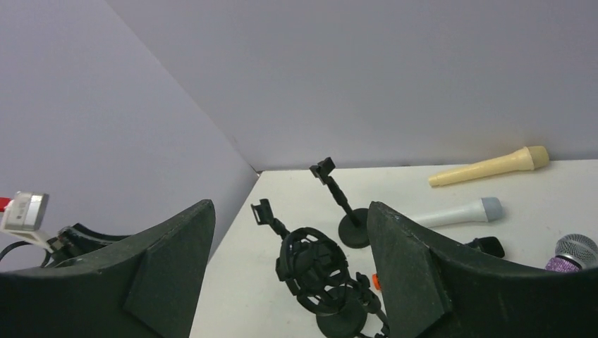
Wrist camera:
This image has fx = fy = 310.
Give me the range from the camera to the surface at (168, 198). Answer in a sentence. The camera's distance to the surface at (168, 198) comes out to 0.905m.
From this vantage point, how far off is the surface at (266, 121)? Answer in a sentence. Measured from the camera, the surface at (266, 121) is 0.935m away.
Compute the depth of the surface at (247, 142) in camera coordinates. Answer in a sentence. The surface at (247, 142) sits 1.063m from the camera.
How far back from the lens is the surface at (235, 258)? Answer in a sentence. The camera is separated from the surface at (235, 258) by 0.901m.
